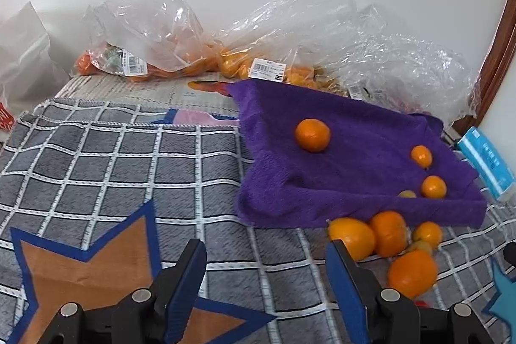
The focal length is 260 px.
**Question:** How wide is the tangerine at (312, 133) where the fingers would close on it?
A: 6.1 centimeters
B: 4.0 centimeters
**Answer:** B: 4.0 centimeters

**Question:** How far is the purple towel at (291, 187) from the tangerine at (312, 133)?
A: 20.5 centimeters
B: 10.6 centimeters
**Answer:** B: 10.6 centimeters

